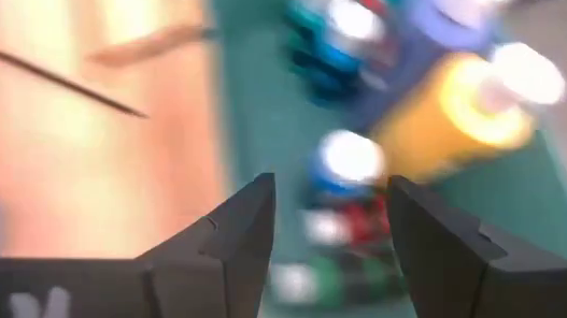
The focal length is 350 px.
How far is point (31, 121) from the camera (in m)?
0.263
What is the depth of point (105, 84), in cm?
28.4
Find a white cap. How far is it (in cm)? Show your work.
Location: (352, 155)
Edges: (342, 180), (360, 136)
Size in the image = √((360 − 342)² + (180 − 136)²) = 48 px
True size ≈ 2.7 cm
Distance = focal length × true size / size in the image = 350 × 2.7 / 48 = 19.7 cm
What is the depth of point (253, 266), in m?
0.075
